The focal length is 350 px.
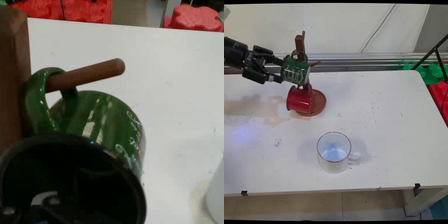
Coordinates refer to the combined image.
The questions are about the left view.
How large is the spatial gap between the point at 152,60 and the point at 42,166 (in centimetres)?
52.7

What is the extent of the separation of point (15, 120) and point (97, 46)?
0.55m

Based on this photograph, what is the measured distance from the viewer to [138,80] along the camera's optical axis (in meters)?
0.67

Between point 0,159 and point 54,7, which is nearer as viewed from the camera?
point 0,159

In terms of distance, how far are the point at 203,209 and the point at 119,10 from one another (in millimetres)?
1757

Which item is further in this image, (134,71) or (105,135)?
(134,71)

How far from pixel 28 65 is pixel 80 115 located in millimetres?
44

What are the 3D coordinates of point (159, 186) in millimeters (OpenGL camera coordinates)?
(66, -105, -500)

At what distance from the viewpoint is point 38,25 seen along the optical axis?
779 mm

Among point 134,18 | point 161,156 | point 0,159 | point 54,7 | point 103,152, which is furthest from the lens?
point 134,18

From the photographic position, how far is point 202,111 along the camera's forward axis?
2.044 ft

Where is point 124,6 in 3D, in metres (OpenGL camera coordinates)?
(0.074, 0.631, -2.117)

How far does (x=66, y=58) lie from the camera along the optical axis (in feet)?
2.29

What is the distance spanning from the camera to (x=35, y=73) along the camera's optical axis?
202mm

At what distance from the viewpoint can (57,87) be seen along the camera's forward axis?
7.94 inches

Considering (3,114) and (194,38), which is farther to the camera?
(194,38)

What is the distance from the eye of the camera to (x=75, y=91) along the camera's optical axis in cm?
21.5

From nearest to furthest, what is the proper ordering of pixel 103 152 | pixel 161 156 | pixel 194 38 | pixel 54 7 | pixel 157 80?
pixel 103 152 < pixel 161 156 < pixel 157 80 < pixel 194 38 < pixel 54 7

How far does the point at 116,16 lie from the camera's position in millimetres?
2026

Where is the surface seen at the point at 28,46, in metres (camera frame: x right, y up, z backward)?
(-0.049, 0.039, -0.204)

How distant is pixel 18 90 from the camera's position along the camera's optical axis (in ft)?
0.66

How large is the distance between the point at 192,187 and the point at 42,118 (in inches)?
14.20

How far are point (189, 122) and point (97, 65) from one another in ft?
1.43
